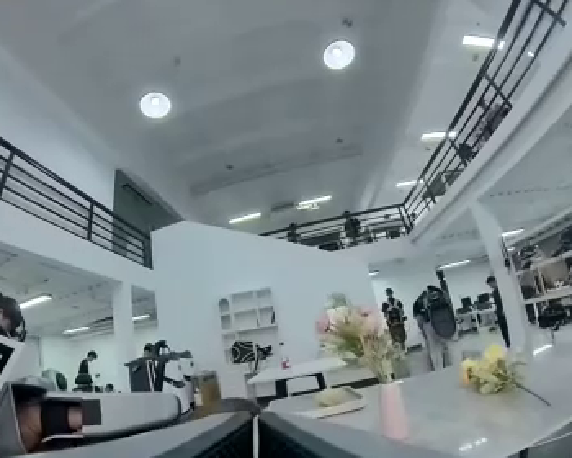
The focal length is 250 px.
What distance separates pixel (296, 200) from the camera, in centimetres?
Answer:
That's 834.3 centimetres.
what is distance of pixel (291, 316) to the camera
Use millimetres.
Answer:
3630 millimetres, roughly.
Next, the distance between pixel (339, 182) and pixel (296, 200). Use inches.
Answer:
About 58.4 inches, straight-line.
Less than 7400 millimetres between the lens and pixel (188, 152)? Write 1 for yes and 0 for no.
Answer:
1
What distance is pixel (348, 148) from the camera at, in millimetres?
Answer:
Estimated at 6685 millimetres.
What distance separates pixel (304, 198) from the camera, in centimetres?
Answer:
836.4 centimetres or so.
